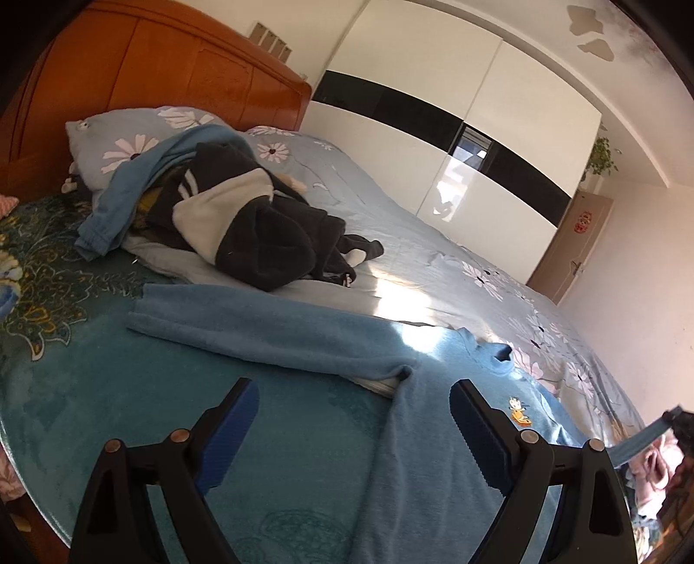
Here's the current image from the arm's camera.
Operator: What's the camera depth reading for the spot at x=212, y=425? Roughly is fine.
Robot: Approximately 3 inches
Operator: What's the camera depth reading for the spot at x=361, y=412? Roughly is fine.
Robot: Approximately 10 inches
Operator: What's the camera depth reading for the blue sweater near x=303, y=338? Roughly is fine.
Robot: Approximately 11 inches
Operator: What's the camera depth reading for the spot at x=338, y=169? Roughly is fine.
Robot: Approximately 43 inches
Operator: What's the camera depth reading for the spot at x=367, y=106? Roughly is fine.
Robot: Approximately 58 inches
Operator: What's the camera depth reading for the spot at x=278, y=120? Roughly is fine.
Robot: Approximately 44 inches
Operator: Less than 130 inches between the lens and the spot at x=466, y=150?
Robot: Yes
